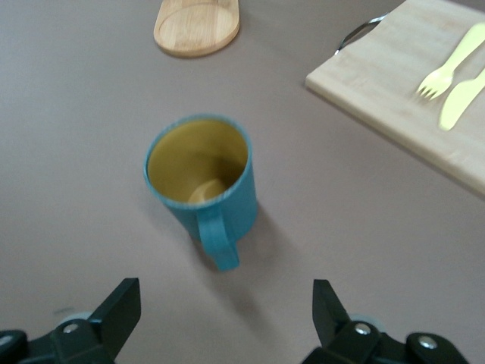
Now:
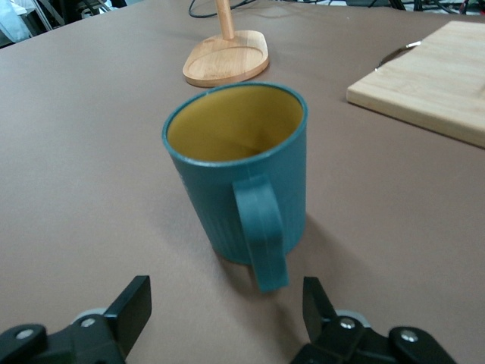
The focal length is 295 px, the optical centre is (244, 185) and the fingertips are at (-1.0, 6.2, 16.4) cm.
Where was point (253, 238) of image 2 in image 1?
[210, 252]
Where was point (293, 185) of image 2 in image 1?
[242, 204]
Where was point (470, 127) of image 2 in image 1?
[395, 130]
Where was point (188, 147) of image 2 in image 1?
[164, 178]
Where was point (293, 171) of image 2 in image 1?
[241, 199]
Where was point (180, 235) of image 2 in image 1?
[163, 219]
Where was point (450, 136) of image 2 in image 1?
[381, 134]
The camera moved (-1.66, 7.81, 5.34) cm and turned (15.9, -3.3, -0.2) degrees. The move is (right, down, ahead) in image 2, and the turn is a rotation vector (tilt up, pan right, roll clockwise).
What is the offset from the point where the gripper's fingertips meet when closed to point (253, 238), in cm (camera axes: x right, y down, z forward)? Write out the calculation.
In image 1: (210, 252)
Lens distortion: small
Without the rotation = (210, 252) rotated by (-15.9, 3.3, 0.2) degrees = (224, 346)
Shift in y = 346 - 238 = 108 px
Pixels from centre = 346 - 185 = 161 px
Depth = (focal length · move down - pixels from centre · move ahead) / shift = (295 · 7.81 - 161 · 5.34) / 108 = (2303.95 - 859.74) / 108 = 1444.21 / 108 = 13.4 cm
Right of the camera = (x - centre x) · depth / focal length = (253 - 244) · 13.4 / 295 = 0.4 cm
Down from the camera = (y - centre y) · depth / focal length = (238 - 185) · 13.4 / 295 = 2.4 cm
From the fingertips = (right, down, depth) - fingertips = (0.4, 2.4, 13.4) - (-1.0, 6.2, 16.4) = (1.4, -3.8, -3.0) cm
Between the fingers? no
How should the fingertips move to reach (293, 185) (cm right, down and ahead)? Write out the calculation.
In image 1: (242, 204)
Lens distortion: small
Without the rotation = (242, 204) rotated by (-15.9, 3.3, 0.2) degrees = (259, 290)
Shift in y = 290 - 185 = 105 px
Pixels from centre = 290 - 185 = 105 px
Depth = (focal length · move down - pixels from centre · move ahead) / shift = (295 · 7.81 - 105 · 5.34) / 105 = (2303.95 - 560.7) / 105 = 1743.25 / 105 = 16.6 cm
Right of the camera = (x - centre x) · depth / focal length = (293 - 244) · 16.6 / 295 = 2.8 cm
Down from the camera = (y - centre y) · depth / focal length = (185 - 185) · 16.6 / 295 = 0.0 cm
From the fingertips = (right, down, depth) - fingertips = (2.8, 0.0, 16.6) - (-1.0, 6.2, 16.4) = (3.8, -6.2, 0.2) cm
Between the fingers? no
